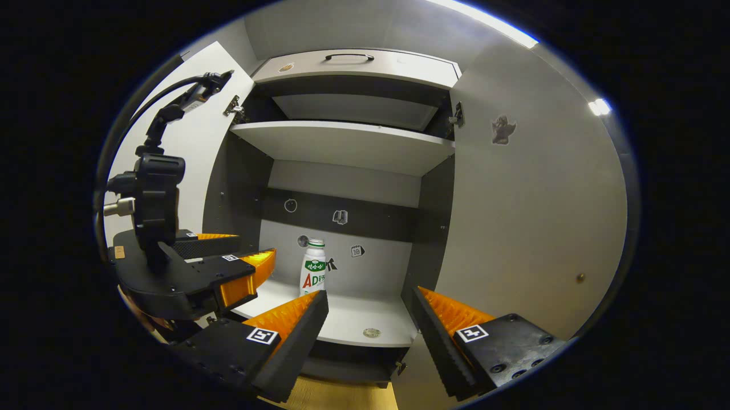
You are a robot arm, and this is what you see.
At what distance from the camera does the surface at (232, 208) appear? 36.6 centimetres.
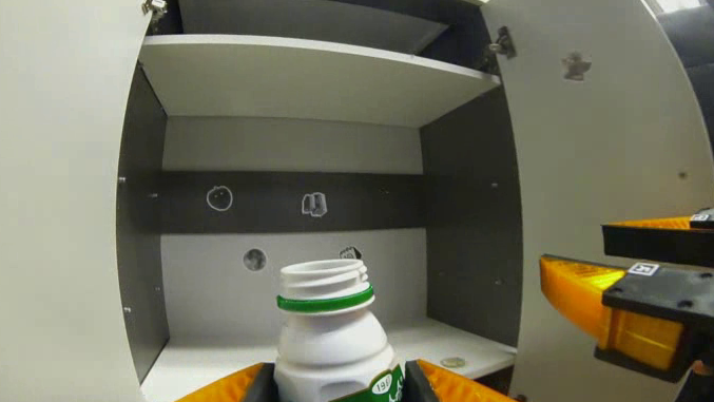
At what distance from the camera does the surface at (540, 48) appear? 35.1 centimetres.
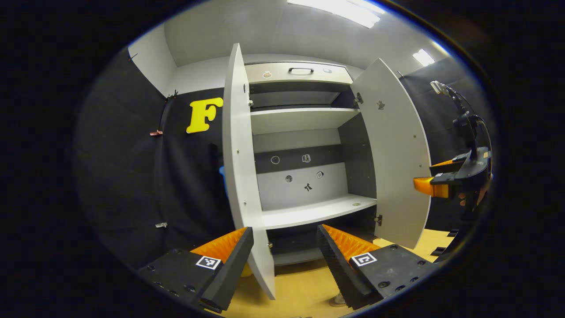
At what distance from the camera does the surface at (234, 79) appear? 23.4 centimetres.
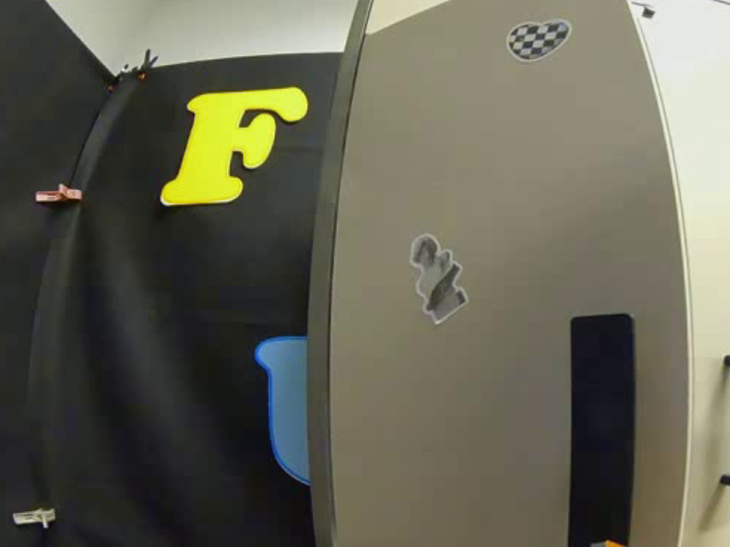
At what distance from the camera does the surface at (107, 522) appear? 75.8 centimetres.
